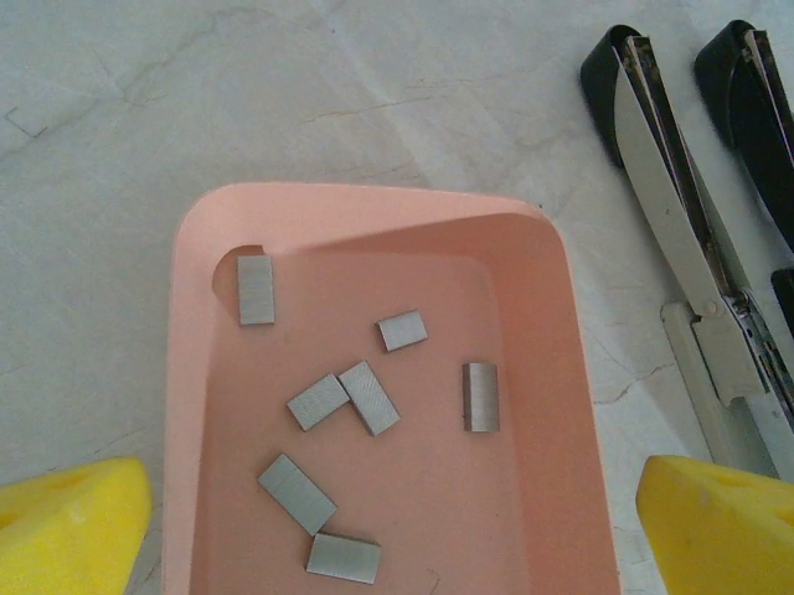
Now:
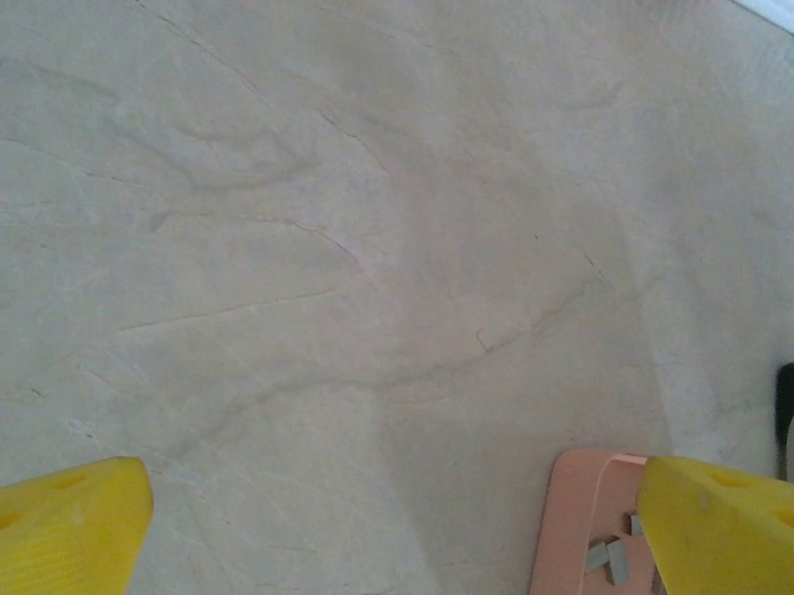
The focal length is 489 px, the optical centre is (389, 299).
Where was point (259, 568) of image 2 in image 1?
out of view
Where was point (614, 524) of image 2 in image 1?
[363, 345]
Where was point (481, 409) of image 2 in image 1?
[41, 224]
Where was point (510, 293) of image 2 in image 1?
[64, 48]
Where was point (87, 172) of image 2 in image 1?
out of view
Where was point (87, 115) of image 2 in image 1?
out of view
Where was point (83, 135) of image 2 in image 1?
out of view
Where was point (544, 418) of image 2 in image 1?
[176, 214]
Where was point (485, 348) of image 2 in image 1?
[29, 134]
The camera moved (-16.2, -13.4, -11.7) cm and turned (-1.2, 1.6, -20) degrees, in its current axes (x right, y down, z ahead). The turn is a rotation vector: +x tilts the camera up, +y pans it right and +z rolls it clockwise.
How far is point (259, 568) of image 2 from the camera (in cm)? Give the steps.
In image 1: out of view, so can't triangulate
Depth by eye ≈ 22.8 cm
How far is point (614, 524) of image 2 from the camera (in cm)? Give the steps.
In image 1: (363, 345)
Lens distortion: small
Without the rotation = (363, 345) rotated by (1.2, -1.6, 20) degrees = (337, 321)
Parallax in x = 337 − 614 = -277 px
Pixels from centre = 337 − 389 = -52 px
Depth = (focal length × move right − pixels from centre × move ahead) ÷ parallax = (489 × (-16.2) − (-52) × (-11.7)) ÷ (-277) = (-7921.8 − 608.4) ÷ (-277) = -8530.2 ÷ (-277) = 30.8 cm
